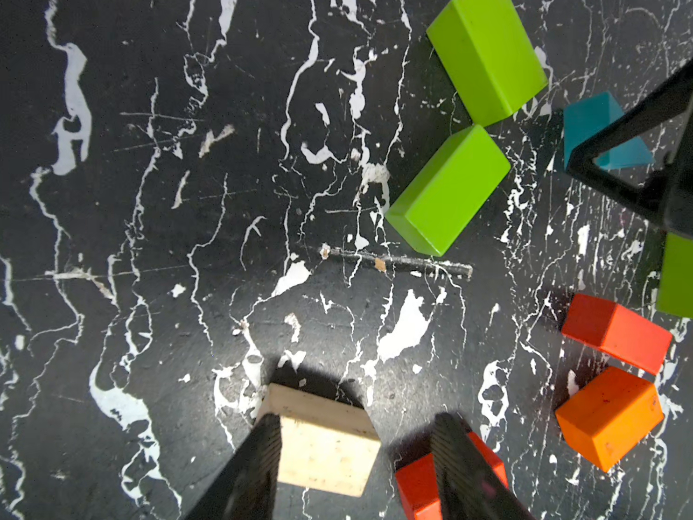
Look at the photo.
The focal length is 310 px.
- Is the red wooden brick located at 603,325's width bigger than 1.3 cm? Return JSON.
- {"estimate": true}
